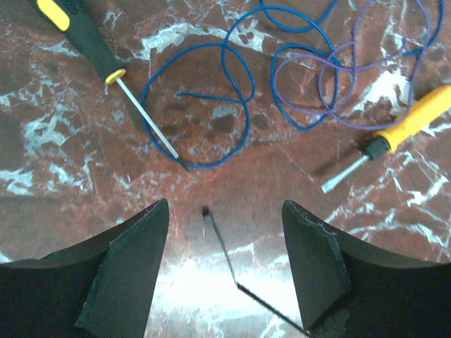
**Question:** How far left or right of the fingertips is the black-handled screwdriver @ (68, 14)?
**Answer:** left 0.082 m

**Question:** Distance the end effector must still advance to draw level with the black-handled screwdriver @ (68, 14)?
**Answer:** 0.082 m

